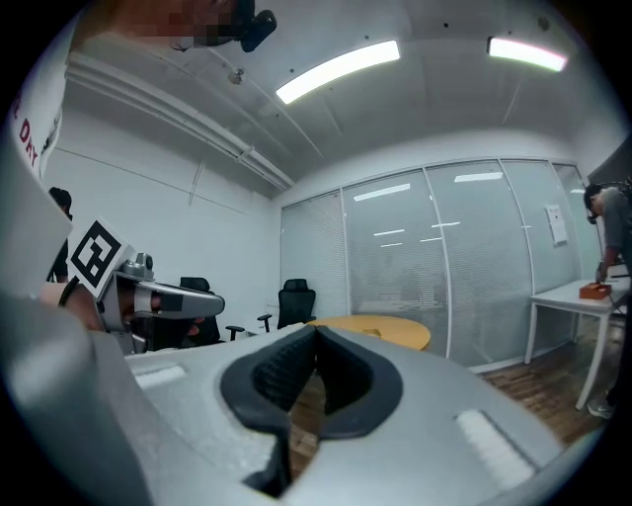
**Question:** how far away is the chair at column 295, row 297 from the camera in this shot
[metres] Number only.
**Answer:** 1.95

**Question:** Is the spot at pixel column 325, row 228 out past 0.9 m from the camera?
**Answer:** yes

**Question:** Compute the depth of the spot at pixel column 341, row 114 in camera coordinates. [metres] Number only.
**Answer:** 1.94

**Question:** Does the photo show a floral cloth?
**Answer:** no

